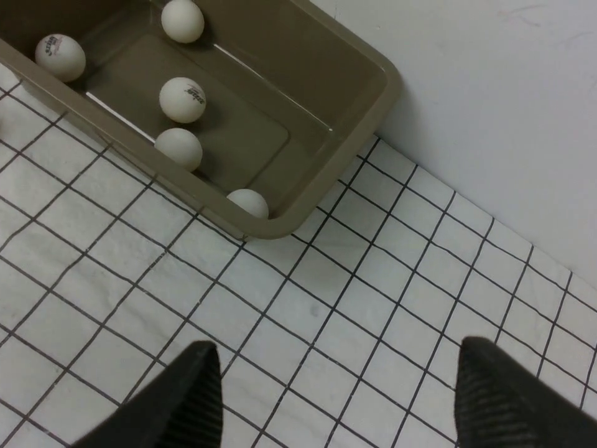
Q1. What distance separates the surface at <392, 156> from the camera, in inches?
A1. Approximately 23.4 inches.

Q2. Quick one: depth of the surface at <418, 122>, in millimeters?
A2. I'd estimate 559 millimeters.

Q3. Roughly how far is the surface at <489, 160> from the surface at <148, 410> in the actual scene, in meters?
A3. I'd say 0.510 meters.

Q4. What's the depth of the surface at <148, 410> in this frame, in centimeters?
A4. Estimated at 8.7 centimeters.

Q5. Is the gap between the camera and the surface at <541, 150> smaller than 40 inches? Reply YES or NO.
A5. YES

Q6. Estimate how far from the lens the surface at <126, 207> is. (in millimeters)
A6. Close to 487 millimeters.

